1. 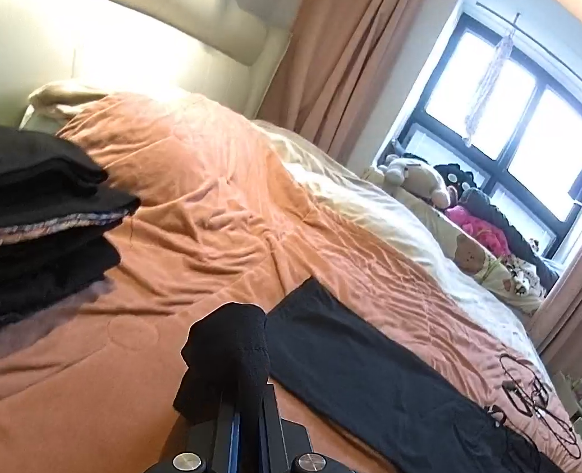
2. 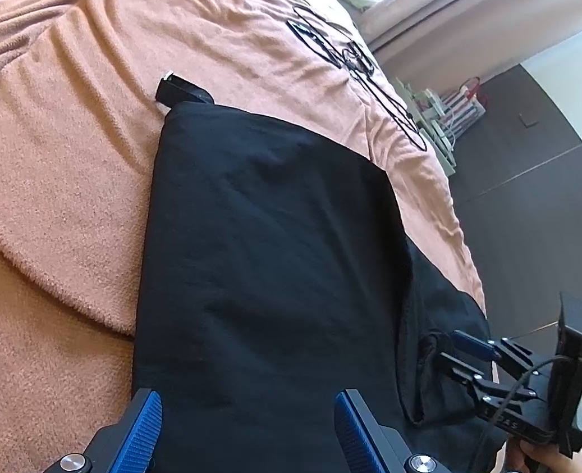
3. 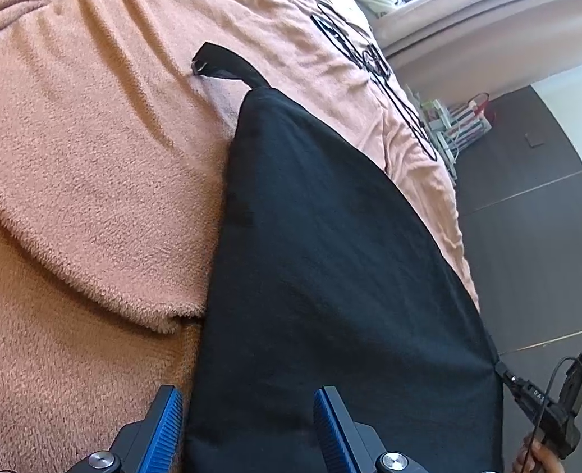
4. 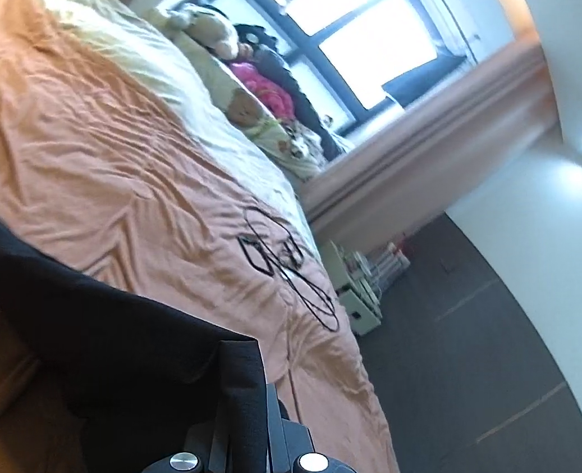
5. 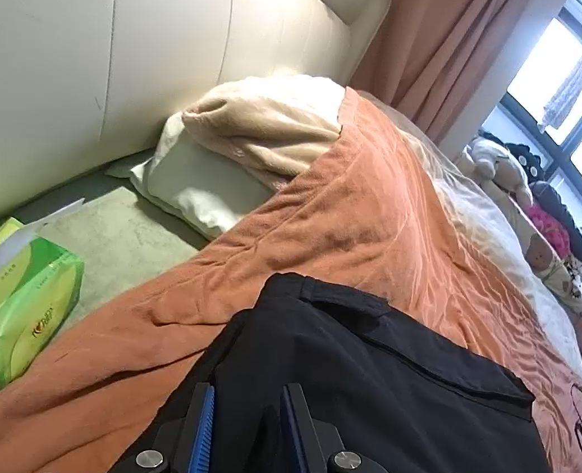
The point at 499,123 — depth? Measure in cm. 205.6
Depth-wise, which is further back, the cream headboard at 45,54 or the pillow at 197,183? pillow
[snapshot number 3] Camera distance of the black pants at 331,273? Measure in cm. 19.1
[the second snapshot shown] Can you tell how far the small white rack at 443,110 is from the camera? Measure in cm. 150.9
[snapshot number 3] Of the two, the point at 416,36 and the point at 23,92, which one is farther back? point at 416,36
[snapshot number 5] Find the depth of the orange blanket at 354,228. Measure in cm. 40.9
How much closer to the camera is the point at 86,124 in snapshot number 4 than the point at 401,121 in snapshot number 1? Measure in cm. 148.0
